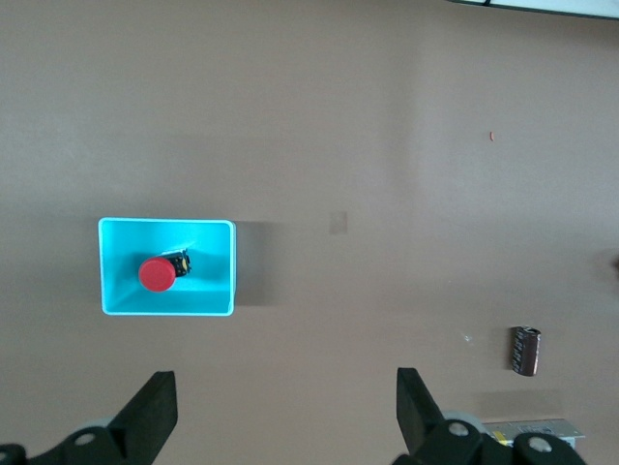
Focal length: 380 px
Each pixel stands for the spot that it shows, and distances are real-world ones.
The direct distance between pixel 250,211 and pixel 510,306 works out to 381 millimeters.
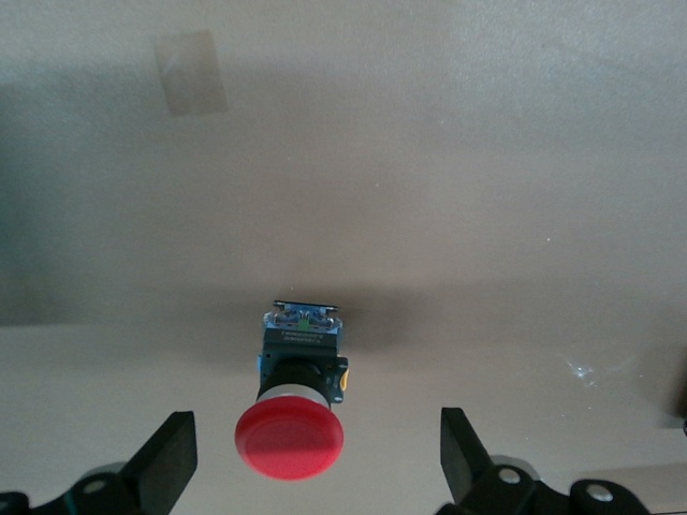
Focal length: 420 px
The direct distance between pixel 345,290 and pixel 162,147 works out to 104 millimeters.
